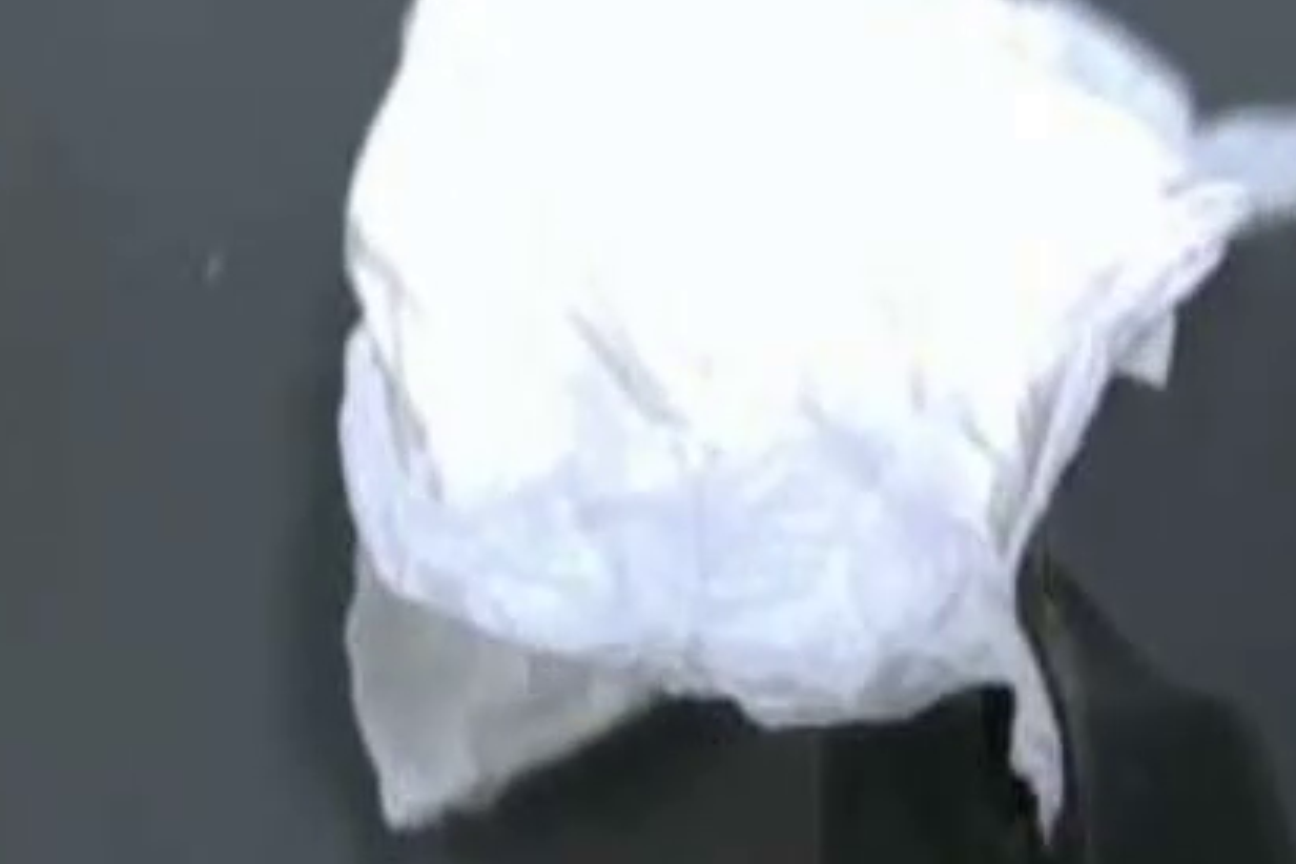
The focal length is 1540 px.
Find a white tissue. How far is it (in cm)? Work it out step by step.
Pixel: (764, 247)
Edges: (348, 252), (1033, 526)
Apparent span = sqrt((1033 - 348)^2 + (526 - 252)^2) = 738 px
Physical span ≈ 6.4 cm
Distance from the camera = focal length * physical span / apparent span = 1540 * 6.4 / 738 = 13.4 cm
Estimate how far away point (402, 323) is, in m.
0.134
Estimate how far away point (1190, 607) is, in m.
0.139
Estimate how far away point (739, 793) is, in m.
0.125
